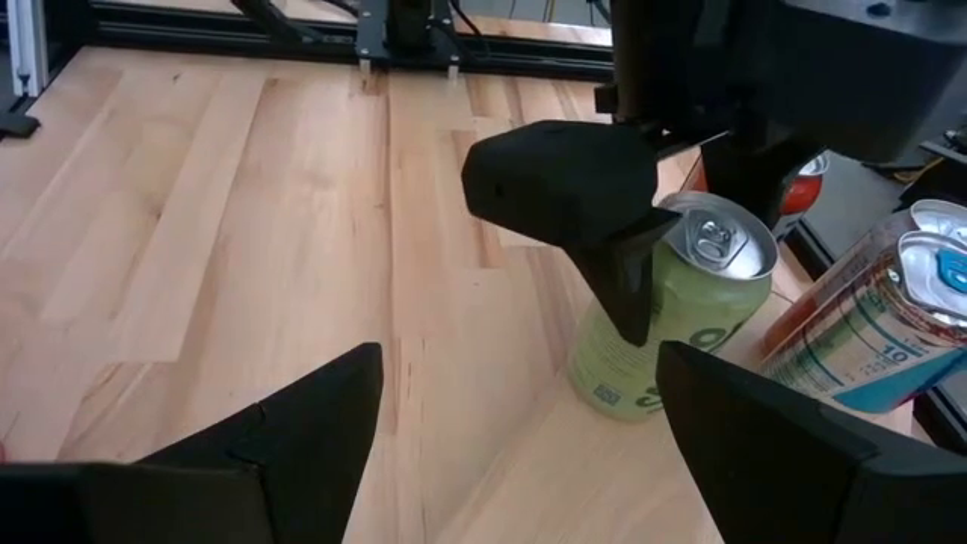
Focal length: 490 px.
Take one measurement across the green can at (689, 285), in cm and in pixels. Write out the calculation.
Actual span ≈ 12.9 cm
Endpoints: (604, 412), (741, 209)
Apparent span = √((741 - 604)² + (412 - 209)²) = 245 px
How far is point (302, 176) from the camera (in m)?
0.453
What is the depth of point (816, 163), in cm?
26.8
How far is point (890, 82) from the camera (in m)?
0.134
